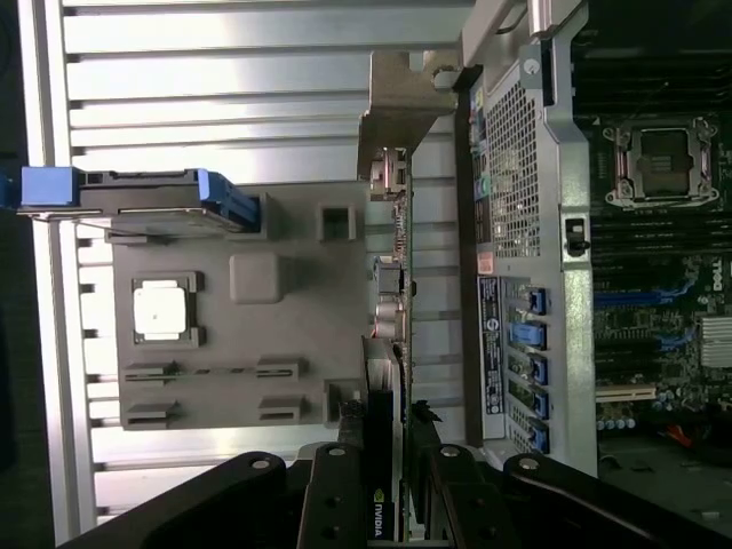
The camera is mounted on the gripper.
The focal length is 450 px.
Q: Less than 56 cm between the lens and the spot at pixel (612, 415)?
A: Yes.
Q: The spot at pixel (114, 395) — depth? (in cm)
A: Maybe 39.8 cm.
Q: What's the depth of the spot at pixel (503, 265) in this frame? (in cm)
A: 32.6 cm or so.
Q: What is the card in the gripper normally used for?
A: processing computer graphics
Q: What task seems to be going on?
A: A robot seems to be handling parts to assemble or take apart a computer.
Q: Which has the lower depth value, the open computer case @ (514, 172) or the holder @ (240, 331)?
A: I'd say the open computer case.
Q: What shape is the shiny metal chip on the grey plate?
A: square with rounded corners
